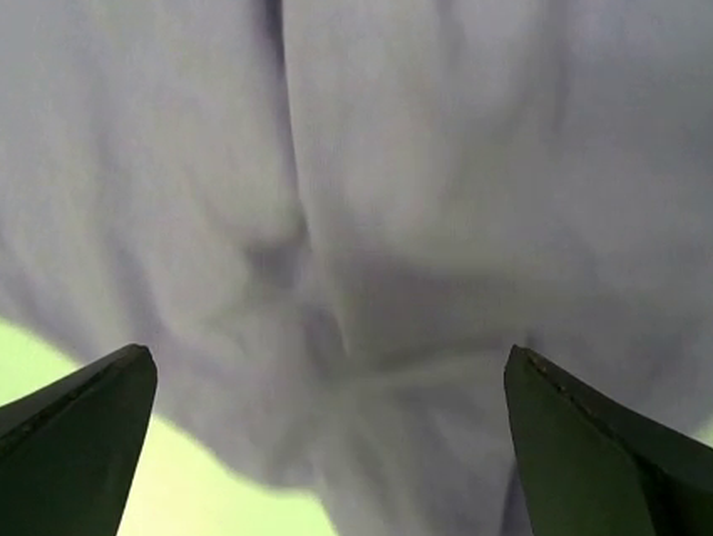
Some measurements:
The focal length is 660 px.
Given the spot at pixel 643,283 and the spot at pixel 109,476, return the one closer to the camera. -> The spot at pixel 109,476
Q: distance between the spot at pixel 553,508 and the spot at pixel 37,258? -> 20.6 centimetres
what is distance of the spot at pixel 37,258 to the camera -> 24.3 centimetres
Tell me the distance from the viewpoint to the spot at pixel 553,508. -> 11.6 centimetres
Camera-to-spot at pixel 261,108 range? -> 19.2 centimetres
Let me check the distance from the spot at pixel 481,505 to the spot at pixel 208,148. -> 14.6 centimetres
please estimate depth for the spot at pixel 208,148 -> 20.3 centimetres
